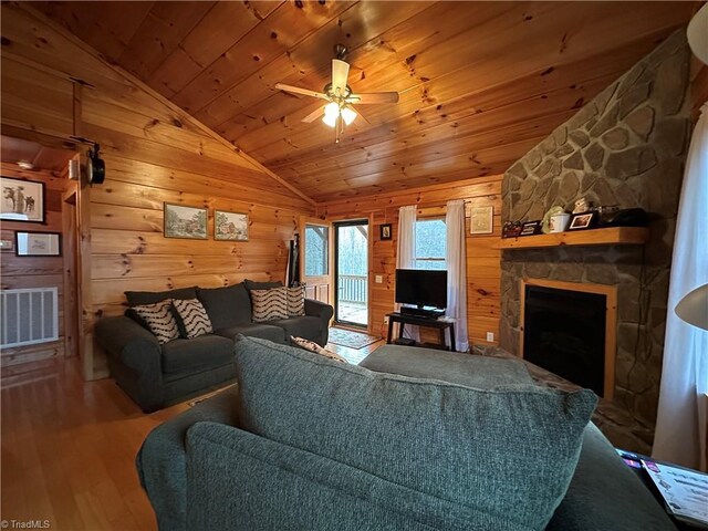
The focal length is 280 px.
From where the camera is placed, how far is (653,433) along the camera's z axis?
5.89ft

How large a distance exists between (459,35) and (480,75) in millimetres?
402

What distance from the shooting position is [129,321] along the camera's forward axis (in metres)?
2.71

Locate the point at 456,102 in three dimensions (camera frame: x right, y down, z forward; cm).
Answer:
(95, -152, 264)

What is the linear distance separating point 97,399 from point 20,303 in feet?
6.13

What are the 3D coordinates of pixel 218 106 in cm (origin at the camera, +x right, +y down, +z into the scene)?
(-158, -185, 331)

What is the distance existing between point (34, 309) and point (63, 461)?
2.59 m

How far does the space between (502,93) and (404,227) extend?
6.76ft

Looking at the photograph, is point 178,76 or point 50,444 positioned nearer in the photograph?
point 50,444

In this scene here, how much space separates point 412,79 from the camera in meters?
2.49

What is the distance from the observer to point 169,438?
86 cm

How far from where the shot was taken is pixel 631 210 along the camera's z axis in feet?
6.25

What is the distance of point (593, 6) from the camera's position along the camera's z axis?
1.78 metres

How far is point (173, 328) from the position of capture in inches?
107

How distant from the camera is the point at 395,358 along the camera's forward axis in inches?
71.3

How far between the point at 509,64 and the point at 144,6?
9.83 ft

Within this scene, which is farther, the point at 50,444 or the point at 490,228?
the point at 490,228

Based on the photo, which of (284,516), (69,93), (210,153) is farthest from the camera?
(210,153)

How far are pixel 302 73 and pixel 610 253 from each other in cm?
296

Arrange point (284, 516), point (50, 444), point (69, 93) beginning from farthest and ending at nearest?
point (69, 93), point (50, 444), point (284, 516)

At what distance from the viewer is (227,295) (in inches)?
137

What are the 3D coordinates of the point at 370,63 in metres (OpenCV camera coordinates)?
(0.14, -1.70, 2.39)

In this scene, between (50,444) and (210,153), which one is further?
(210,153)
